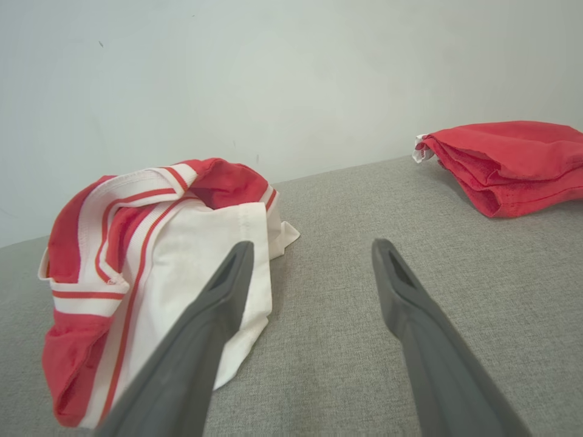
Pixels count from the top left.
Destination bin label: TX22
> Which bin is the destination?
TX22
> The garment at pixel (x=141, y=267) — depth? No need to be exact.
19 cm.
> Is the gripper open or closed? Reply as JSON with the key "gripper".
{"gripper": "open"}
> I need to know: is point (x=217, y=82) nearer the camera than point (x=294, y=352) is? True or false?
False.
> What distance separates point (x=523, y=345) from the camera? No need to be exact.
14 cm.
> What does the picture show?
Two dark gripper fingers reach over a grey surface with a crumpled red and white cloth on the left and a folded red cloth on the right, against a pale wall.
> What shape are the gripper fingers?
Long, with narrow rounded tips
